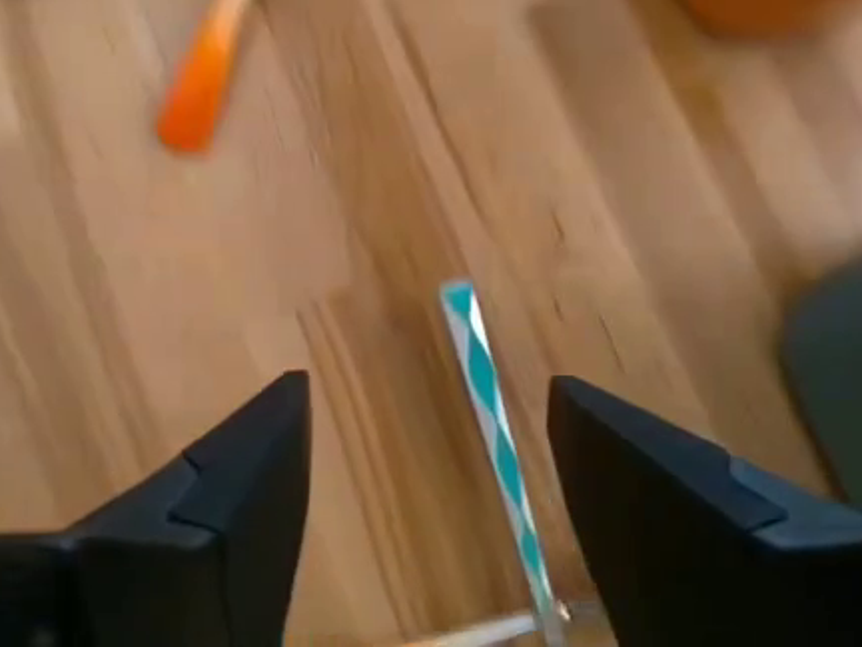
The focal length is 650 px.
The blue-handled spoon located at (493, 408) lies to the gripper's right.
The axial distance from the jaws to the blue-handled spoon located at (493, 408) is 3.3 inches.
